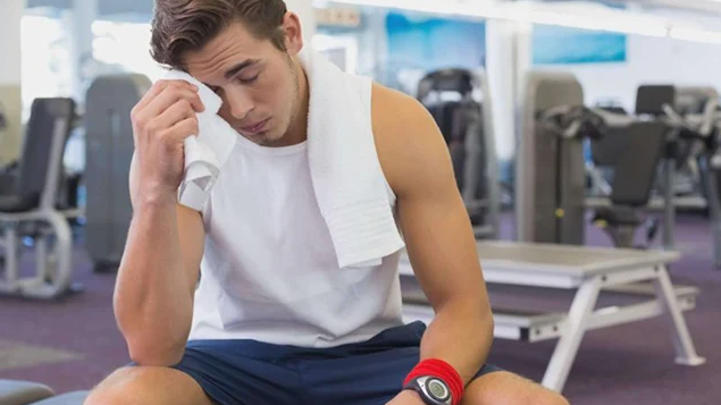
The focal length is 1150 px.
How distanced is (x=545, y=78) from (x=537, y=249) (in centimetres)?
274

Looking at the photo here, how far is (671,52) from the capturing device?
18991 mm

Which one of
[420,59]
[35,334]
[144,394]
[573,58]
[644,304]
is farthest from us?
[573,58]

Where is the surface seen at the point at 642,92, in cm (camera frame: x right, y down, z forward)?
(169, -66, 691)

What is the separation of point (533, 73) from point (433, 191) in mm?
5180

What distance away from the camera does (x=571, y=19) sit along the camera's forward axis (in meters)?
16.8

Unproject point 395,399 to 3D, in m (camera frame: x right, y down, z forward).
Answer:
(0.05, 0.26, 1.49)

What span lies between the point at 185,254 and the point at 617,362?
2.84 meters

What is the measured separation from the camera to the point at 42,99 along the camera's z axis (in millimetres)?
5970

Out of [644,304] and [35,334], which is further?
[35,334]

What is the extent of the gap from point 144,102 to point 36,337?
3.53m

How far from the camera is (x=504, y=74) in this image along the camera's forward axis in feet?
45.6

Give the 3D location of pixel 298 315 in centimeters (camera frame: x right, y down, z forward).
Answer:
(-9, 17, 171)

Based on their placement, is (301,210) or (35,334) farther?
(35,334)

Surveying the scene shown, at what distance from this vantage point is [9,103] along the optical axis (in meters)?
8.78

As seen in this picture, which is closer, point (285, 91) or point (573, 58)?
point (285, 91)

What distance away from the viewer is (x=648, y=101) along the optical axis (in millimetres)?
6894

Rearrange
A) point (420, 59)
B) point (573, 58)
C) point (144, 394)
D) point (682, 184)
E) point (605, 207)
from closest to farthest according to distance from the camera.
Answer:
point (144, 394)
point (605, 207)
point (682, 184)
point (420, 59)
point (573, 58)

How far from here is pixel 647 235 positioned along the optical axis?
8.00 metres

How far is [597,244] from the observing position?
868 centimetres

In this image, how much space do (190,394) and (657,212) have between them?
5869mm

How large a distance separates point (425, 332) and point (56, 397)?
766 mm

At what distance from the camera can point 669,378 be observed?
3882 millimetres
